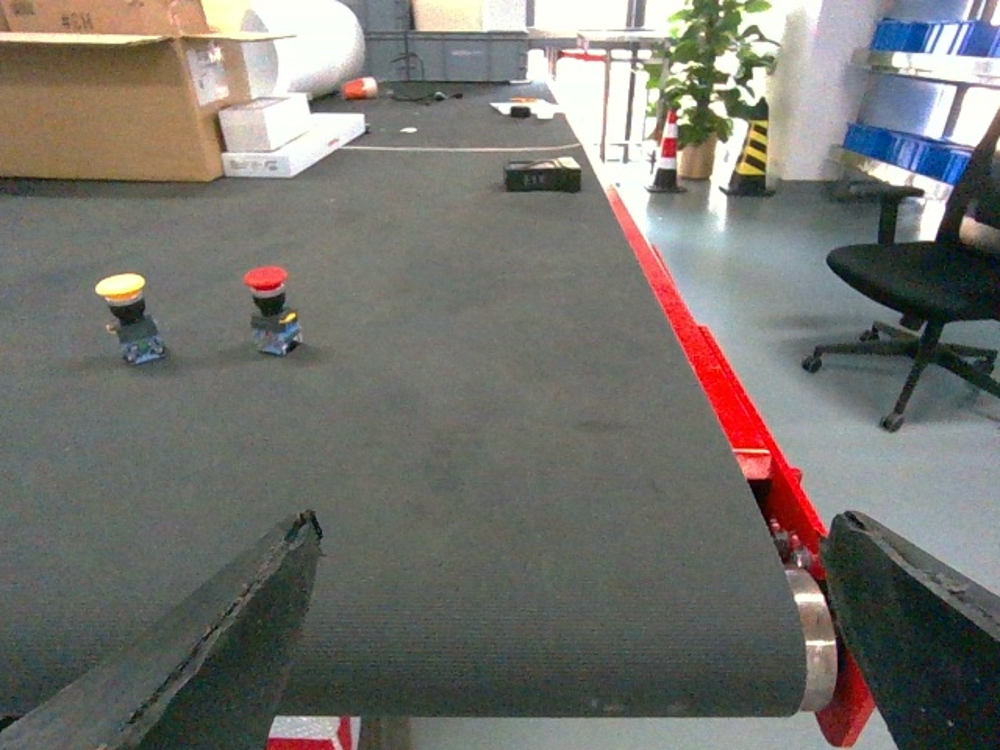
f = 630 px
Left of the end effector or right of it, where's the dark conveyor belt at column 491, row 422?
left
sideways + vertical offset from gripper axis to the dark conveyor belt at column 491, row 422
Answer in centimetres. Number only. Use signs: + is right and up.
(-3.1, -21.1)
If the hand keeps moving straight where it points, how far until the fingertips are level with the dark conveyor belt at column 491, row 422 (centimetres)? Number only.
35.4
